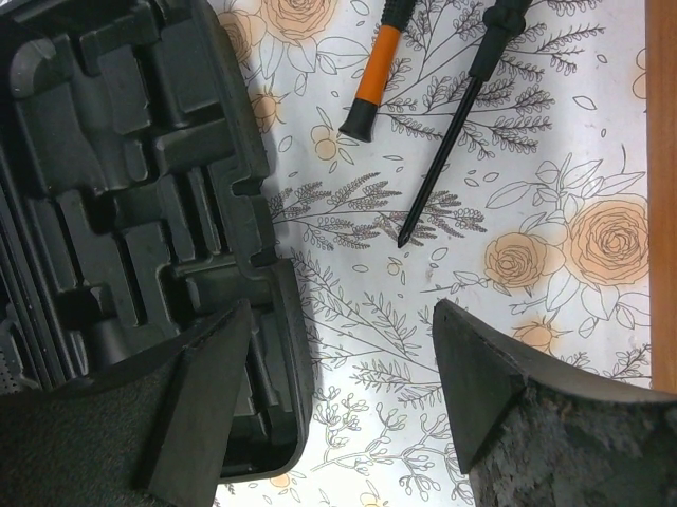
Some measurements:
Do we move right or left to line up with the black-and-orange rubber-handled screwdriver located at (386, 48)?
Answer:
Right
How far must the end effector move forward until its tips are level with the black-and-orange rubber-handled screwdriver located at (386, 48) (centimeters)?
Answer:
About 10.3 cm
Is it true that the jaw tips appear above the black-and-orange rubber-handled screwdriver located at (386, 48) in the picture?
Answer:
No
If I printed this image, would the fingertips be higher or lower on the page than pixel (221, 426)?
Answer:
Higher
